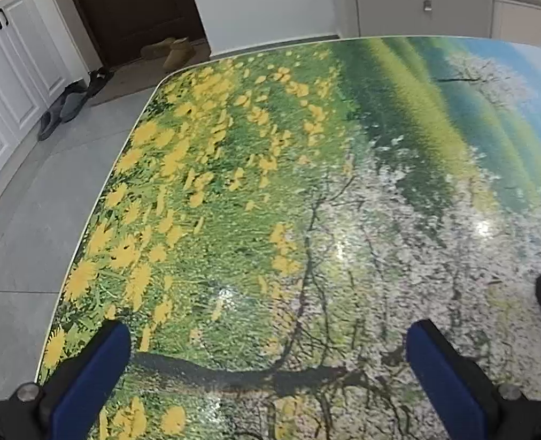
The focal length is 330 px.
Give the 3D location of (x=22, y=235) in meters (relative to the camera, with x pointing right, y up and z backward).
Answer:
(-0.998, -0.059, -1.043)

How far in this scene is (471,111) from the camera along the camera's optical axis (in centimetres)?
24.1

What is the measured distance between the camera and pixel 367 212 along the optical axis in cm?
19.7

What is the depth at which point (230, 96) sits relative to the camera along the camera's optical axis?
0.326m

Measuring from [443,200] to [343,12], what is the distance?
115.5 centimetres

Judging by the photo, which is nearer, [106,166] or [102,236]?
[102,236]

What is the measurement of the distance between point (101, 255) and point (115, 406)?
115 millimetres

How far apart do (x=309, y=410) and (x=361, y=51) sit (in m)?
0.369

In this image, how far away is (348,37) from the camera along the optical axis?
3.517 ft

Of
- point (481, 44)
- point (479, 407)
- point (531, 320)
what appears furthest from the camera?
point (481, 44)

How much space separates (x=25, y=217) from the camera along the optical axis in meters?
1.116

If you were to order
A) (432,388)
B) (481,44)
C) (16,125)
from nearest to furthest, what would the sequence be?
(432,388) < (481,44) < (16,125)

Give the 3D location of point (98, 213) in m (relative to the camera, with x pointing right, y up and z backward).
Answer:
(-0.148, 0.006, -0.254)

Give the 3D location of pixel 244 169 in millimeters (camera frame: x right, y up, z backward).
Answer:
(-20, 38, -246)

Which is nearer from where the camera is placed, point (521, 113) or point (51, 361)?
point (51, 361)

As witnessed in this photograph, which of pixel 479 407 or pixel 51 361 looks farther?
pixel 51 361

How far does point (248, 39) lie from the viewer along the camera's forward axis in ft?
4.467

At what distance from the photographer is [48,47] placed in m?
1.548

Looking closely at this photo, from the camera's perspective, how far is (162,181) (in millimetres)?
260

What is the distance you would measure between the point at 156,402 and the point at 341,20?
1.340 meters

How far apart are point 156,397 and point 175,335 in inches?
1.48

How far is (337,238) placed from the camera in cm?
19.0

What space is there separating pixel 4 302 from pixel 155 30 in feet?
5.914
